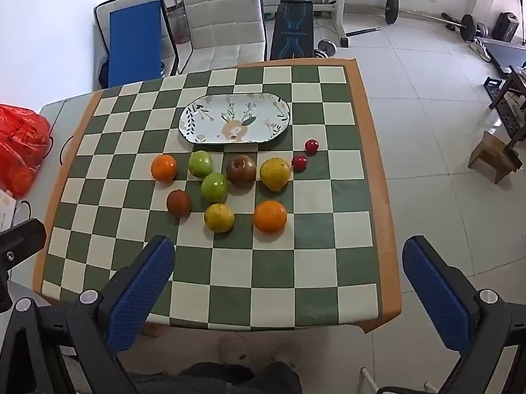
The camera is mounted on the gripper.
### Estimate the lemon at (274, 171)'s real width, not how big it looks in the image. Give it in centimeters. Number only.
6.2

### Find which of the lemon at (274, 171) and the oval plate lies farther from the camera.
oval plate

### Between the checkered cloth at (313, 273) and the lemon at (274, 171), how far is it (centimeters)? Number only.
21.5

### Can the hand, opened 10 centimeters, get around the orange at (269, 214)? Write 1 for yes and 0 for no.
1

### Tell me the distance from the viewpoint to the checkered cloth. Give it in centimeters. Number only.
48.3

